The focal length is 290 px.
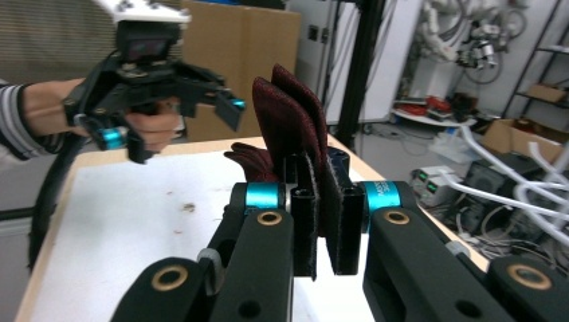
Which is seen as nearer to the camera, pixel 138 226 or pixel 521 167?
pixel 138 226

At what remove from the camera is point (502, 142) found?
2.258 m

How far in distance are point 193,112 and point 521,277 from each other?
292 millimetres

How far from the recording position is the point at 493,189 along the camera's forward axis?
1.354 m

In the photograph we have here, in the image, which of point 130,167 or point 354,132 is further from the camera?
point 354,132

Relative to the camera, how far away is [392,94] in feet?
8.703

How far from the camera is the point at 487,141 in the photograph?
2.375m

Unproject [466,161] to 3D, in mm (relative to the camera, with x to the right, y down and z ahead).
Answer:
(1489, 0, 2362)

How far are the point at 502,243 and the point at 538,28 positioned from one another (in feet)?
7.830

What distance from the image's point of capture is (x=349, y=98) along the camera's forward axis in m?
1.464

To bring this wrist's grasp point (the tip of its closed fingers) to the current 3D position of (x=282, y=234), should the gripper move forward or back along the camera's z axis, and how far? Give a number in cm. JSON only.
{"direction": "back", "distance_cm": 4.7}

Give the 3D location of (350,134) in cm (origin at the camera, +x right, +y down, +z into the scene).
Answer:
(35.4, -14.2, 153.8)

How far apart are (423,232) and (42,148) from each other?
0.393 metres

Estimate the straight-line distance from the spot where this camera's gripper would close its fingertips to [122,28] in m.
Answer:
0.223

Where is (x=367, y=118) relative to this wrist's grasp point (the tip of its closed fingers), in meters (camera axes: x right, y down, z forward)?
(0.756, -0.404, 2.566)

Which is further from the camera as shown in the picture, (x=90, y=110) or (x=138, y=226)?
(x=138, y=226)

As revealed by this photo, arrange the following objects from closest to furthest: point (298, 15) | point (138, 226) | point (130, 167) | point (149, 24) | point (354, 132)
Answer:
point (149, 24), point (138, 226), point (130, 167), point (354, 132), point (298, 15)

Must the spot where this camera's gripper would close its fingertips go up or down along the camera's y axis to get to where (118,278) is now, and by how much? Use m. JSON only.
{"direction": "down", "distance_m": 0.129}

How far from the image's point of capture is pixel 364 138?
2.614m

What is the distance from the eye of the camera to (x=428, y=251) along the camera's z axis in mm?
59

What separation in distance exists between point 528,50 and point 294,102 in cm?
363.5

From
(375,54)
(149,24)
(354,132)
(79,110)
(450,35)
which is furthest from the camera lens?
(450,35)

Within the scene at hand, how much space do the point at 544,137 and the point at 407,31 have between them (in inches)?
51.72

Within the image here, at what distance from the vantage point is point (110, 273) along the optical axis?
0.344 m

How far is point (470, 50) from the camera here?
2.666 m

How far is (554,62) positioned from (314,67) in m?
2.252

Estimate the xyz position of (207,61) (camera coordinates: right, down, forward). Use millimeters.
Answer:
(-490, -646, 1862)
